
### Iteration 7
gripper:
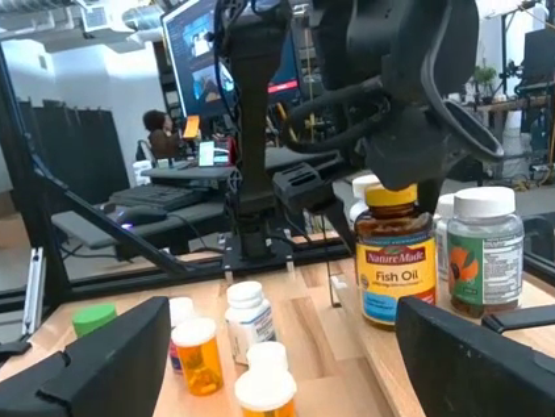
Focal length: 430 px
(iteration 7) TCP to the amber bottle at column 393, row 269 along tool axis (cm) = 25.0

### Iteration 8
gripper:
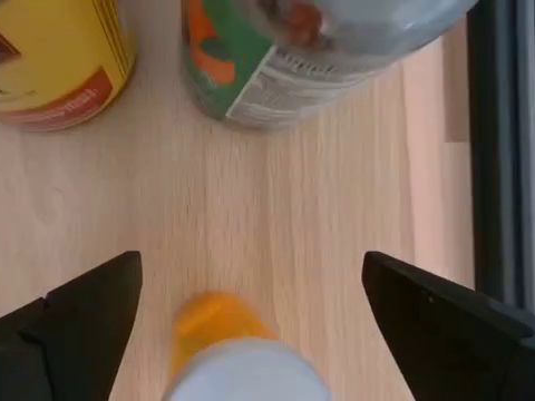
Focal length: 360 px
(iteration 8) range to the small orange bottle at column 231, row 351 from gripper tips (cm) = 2.9

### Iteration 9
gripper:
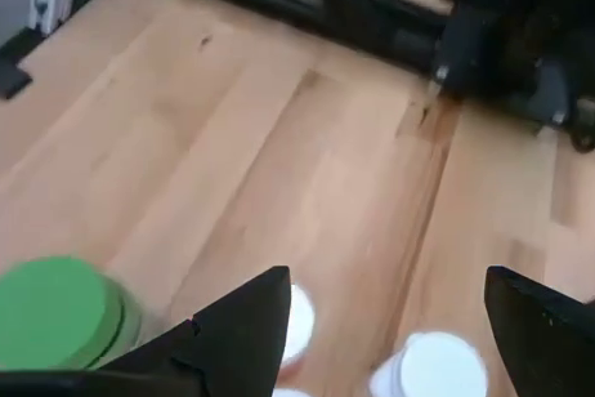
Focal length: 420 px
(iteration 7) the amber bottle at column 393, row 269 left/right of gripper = right
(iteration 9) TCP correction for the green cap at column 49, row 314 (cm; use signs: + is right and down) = (-12.3, +3.4)
